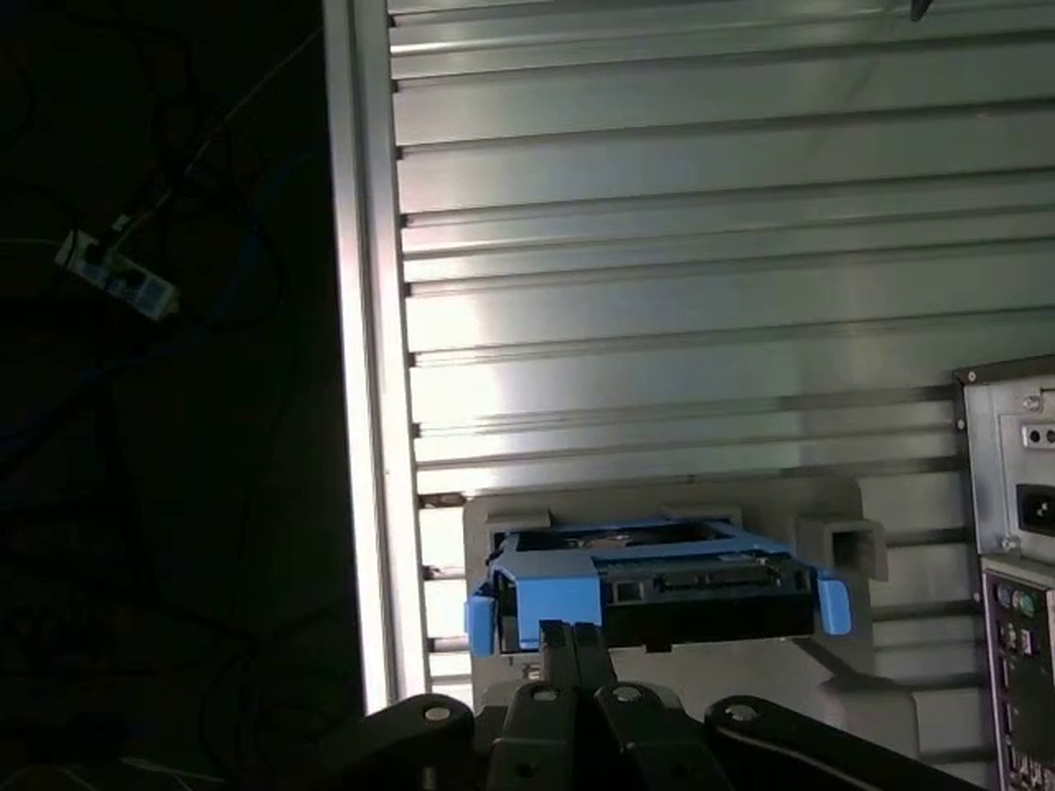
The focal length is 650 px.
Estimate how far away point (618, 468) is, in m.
0.36
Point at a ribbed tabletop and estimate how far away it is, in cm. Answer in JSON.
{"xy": [660, 216], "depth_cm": 36.8}
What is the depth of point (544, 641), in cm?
14.7
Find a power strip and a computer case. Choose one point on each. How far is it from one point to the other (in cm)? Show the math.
Power strip: pixel (114, 271), depth ≈ 118.9 cm
Computer case: pixel (1009, 544), depth ≈ 33.9 cm
Gap across the image ≈ 106.4 cm
Depth gap = 118.9 - 33.9 = 85.0 cm
Straight-line distance = sqrt(gap across the image^2 + depth gap^2) = sqrt(106.4^2 + 85.0^2) = 136.2 cm
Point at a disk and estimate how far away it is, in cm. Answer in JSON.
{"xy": [660, 580], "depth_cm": 20.7}
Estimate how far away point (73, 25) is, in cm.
121.8
